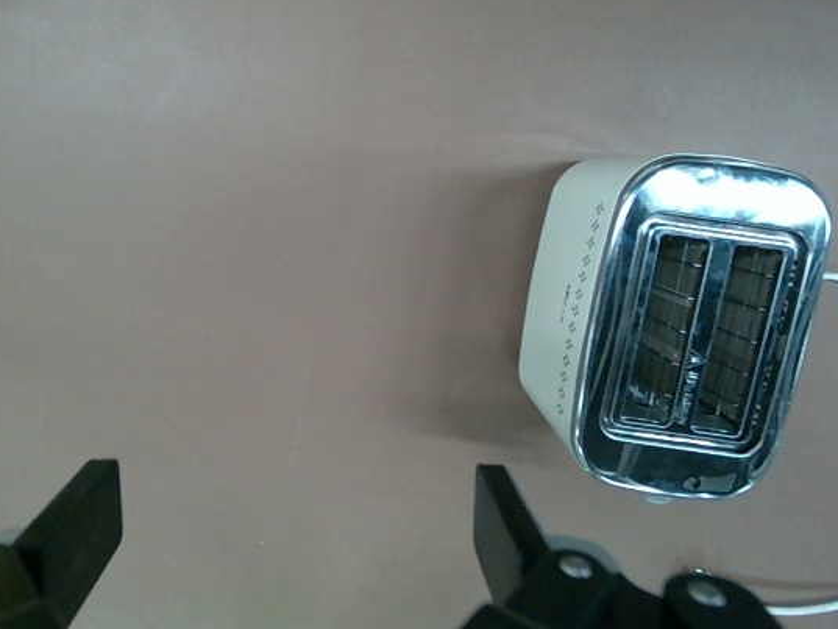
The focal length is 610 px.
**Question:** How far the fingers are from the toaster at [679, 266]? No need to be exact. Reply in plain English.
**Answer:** Right now, the toaster is 384 millimetres from the gripper tips.

